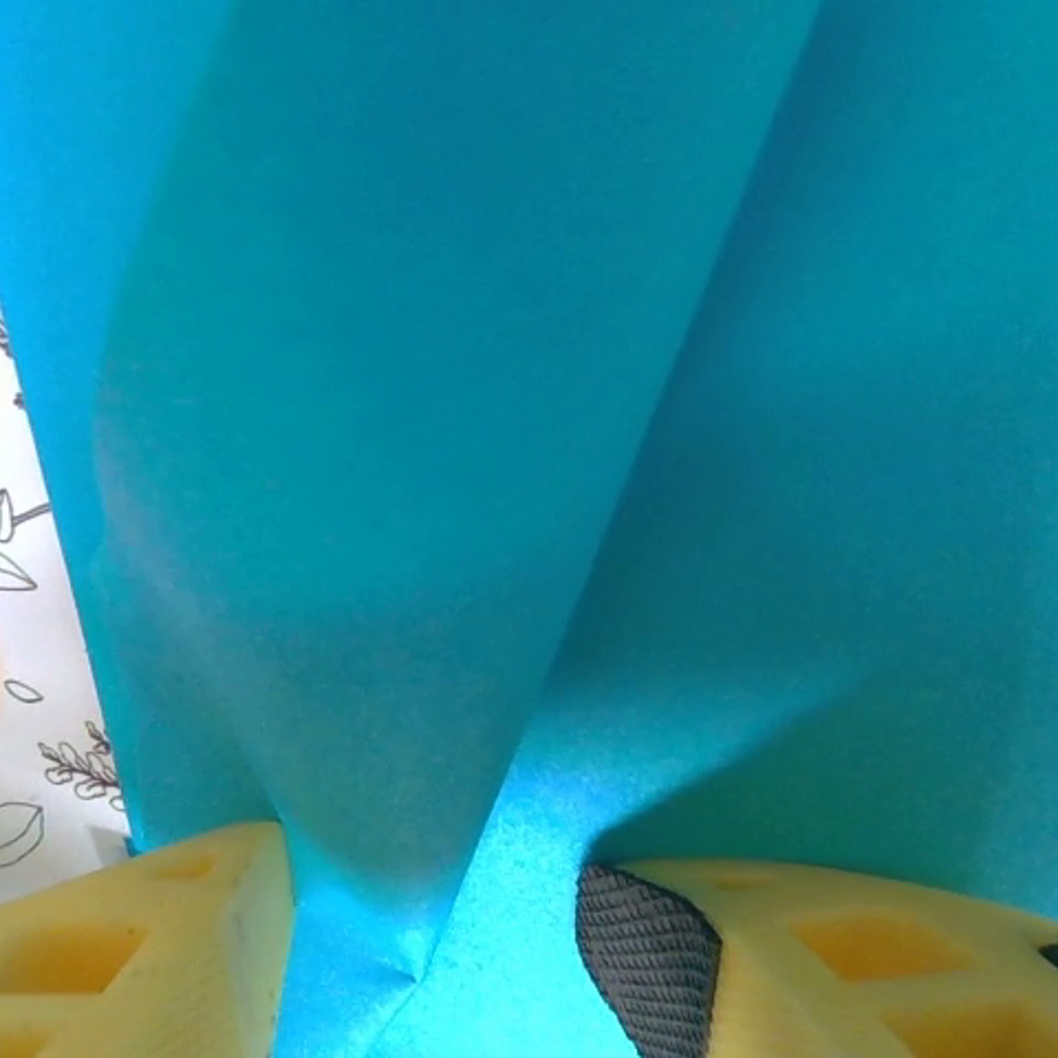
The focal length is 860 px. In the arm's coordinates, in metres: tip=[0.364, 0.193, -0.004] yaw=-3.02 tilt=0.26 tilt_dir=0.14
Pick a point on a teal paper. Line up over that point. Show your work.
Teal paper: at (430, 452)
Going straight down, the gripper lands at: (475, 856)
Offset right in the picture ≈ -0.002 m
Offset up in the picture ≈ 0.048 m
Picture right, in the arm's axes = (cos(yaw), sin(yaw)) = (cos(-3.02), sin(-3.02)) = (-0.993, -0.121)
Picture up, in the arm's axes = (-sin(yaw), cos(yaw)) = (0.121, -0.993)
Move = offset right * picture right + offset up * picture up = -0.002 * (-0.993, -0.121) + 0.048 * (0.121, -0.993) = (0.008, -0.047) m
Target = tip + move = (0.364, 0.193) + (0.008, -0.047) = (0.372, 0.146) m
Distance to move = sqrt(0.008^2 + (-0.047)^2) = 0.048 m
Lined up already (within 0.02 m)? 0.048 >= 0.02, so no
